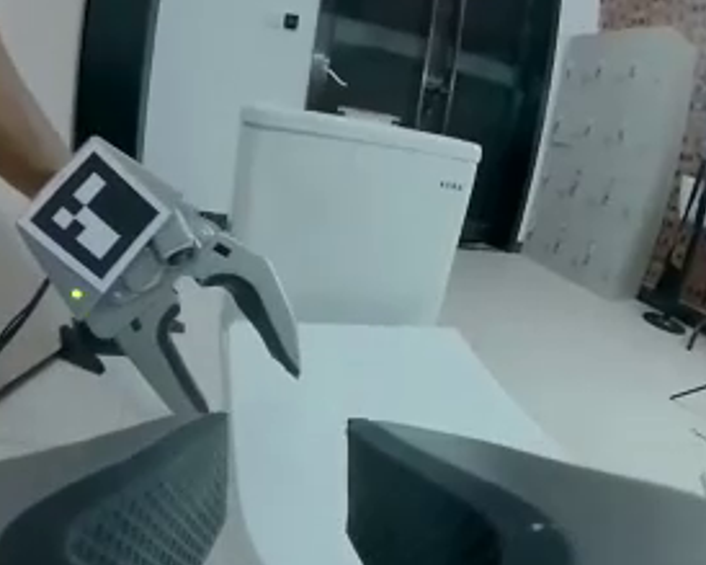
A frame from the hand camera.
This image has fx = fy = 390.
**please estimate depth for the toilet seen at x=338, y=246**
53.5 centimeters, roughly.

**depth of the point at x=390, y=264**
57.8 centimeters from the camera.

**By how much does the camera's distance to the point at x=184, y=192 exceed its distance to the point at x=392, y=548?**
Roughly 205.6 centimeters.

**Give the 3D distance separating the toilet seen at x=338, y=246 and the point at x=606, y=107.**
Roughly 289.4 centimeters in a straight line.

**What distance separates the point at x=212, y=194 from the camera?**
That's 222.4 centimeters.

**Camera-to-point at x=302, y=380 range?**
Roughly 43.7 centimeters from the viewpoint.

